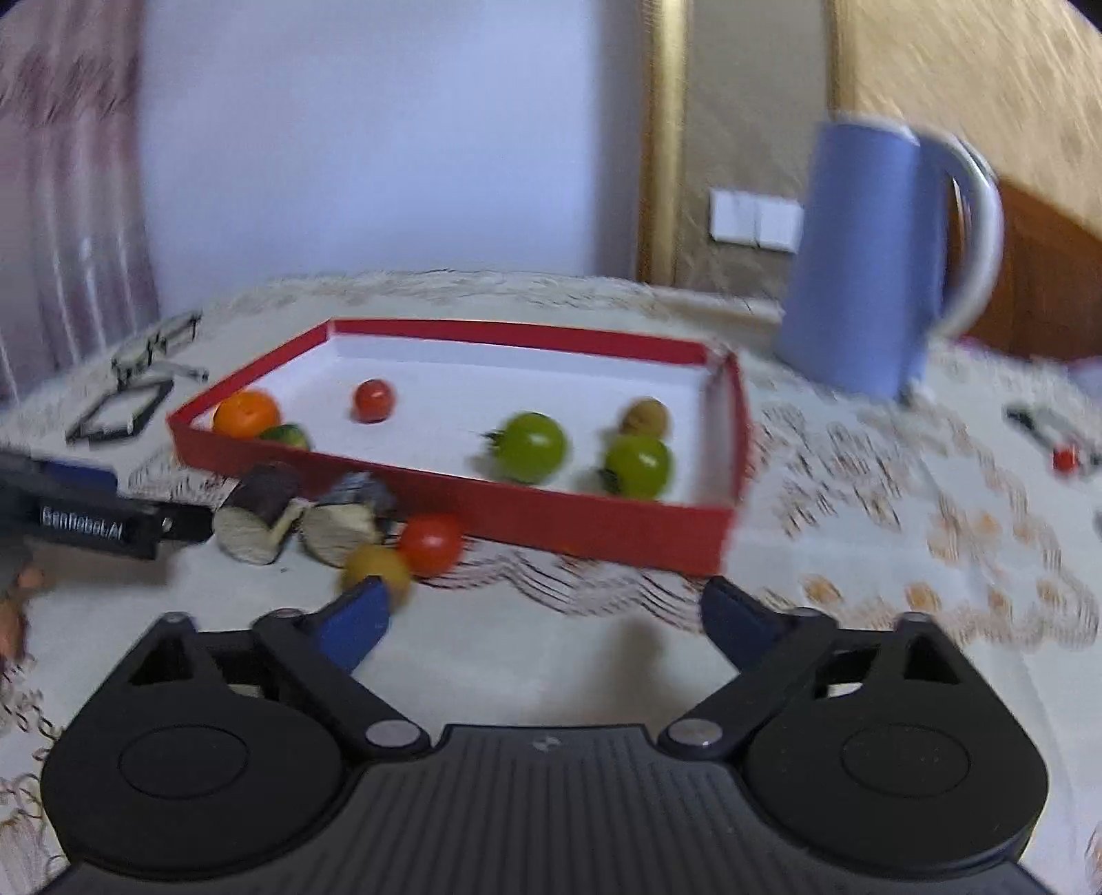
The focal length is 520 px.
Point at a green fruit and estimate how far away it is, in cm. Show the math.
Pixel: (529, 449)
Endpoints: (499, 468), (560, 427)
Span in pixels = √((560 − 499)² + (468 − 427)²) = 73 px
True span ≈ 3.4 cm
Depth = focal length × true span / span in pixels = 520 × 3.4 / 73 = 24.2 cm
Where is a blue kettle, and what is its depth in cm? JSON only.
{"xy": [866, 303], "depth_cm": 32.8}
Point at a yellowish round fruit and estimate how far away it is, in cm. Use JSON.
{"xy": [377, 560], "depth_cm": 17.4}
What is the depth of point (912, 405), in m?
0.351
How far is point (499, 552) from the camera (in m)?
0.210
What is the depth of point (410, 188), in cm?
90.6
